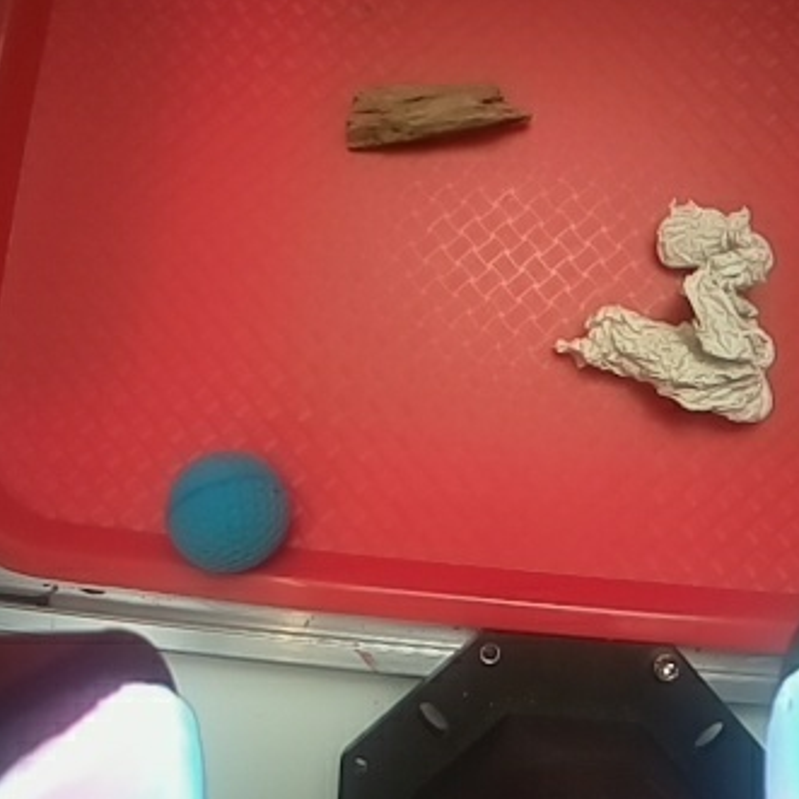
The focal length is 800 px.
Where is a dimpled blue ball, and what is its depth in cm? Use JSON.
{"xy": [230, 510], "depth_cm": 26.1}
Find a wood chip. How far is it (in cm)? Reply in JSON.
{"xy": [433, 119], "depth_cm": 28.7}
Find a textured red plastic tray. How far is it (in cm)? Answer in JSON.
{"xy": [452, 517], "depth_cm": 28.7}
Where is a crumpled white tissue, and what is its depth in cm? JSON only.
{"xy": [725, 327], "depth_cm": 26.5}
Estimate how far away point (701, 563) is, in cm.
28.5
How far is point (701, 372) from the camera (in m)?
0.268
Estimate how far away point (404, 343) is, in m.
0.293
